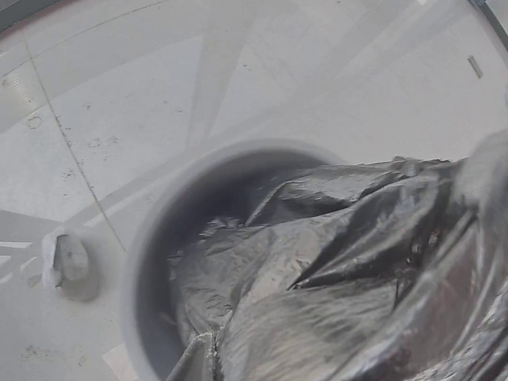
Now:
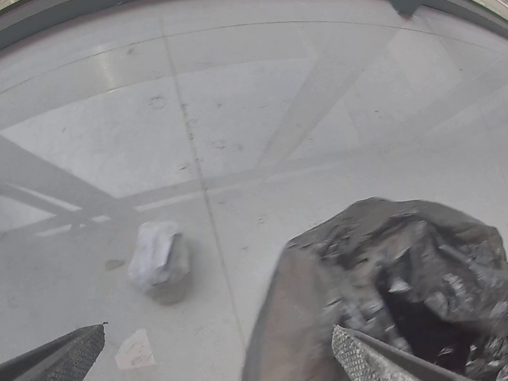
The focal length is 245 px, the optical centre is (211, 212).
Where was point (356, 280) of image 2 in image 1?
moved
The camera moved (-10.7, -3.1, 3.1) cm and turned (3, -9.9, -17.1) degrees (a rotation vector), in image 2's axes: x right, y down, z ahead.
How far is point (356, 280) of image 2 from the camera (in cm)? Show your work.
In image 1: it moved, so can't triangulate
Depth by eye ≈ 12.3 cm
